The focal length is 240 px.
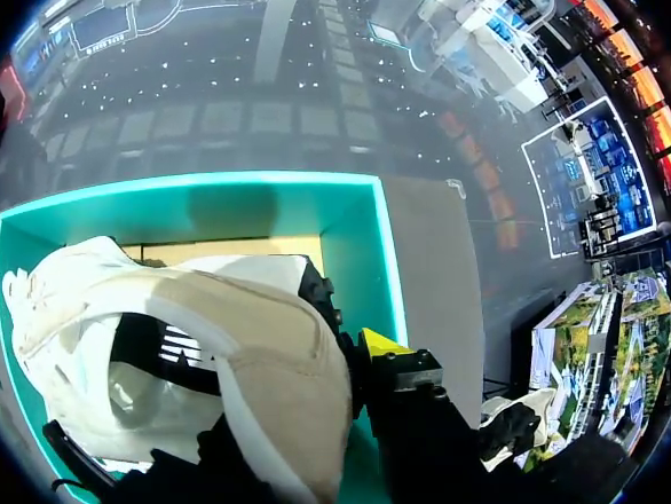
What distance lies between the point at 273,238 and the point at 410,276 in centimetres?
19.1

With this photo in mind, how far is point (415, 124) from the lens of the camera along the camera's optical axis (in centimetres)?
40.3

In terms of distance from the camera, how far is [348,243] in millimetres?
209

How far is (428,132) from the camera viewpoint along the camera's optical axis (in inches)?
16.32

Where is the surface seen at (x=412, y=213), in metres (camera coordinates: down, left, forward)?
(-0.057, -0.116, 0.348)

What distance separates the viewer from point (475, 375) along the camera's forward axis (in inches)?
13.53

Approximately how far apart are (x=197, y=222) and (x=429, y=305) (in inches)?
12.31

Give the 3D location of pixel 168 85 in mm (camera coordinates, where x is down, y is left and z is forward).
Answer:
(-261, 268, 248)

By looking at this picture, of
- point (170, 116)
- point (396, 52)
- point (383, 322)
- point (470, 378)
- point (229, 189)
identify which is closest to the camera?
point (229, 189)

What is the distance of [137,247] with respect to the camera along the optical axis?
20.5 cm

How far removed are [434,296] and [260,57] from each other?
49.4cm

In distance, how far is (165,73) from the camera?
24.7 cm

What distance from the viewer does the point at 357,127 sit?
34.8 centimetres

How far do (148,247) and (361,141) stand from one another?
328 mm

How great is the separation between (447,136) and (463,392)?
0.502m

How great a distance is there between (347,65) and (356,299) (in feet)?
1.435

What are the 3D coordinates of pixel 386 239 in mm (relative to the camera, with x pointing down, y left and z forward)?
(-8, -33, 157)

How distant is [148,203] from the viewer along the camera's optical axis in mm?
126

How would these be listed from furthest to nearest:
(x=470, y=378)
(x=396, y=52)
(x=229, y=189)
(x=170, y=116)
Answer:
(x=396, y=52) → (x=470, y=378) → (x=170, y=116) → (x=229, y=189)

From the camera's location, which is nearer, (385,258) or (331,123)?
(385,258)

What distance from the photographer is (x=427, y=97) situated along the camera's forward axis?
1.452 feet

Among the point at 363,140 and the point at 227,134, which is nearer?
the point at 227,134
